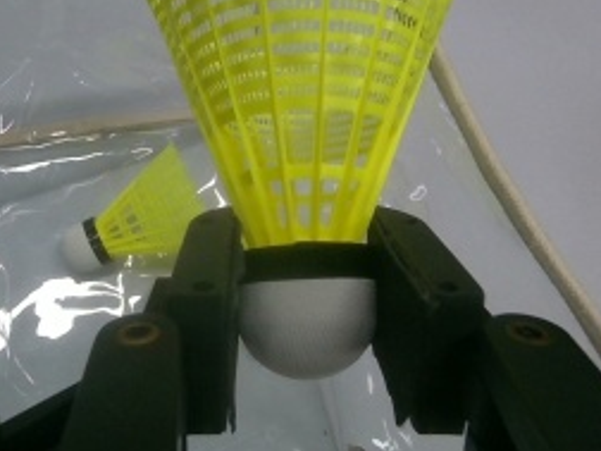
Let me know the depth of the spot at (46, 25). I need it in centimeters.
Its depth is about 30 cm.

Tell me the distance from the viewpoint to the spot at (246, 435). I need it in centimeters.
About 28 cm from the camera.

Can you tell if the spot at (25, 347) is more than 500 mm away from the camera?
no

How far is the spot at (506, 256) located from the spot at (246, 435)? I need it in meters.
Straight line: 0.23 m.

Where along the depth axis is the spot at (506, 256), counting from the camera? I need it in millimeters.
398 mm or so.

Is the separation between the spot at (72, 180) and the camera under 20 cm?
no

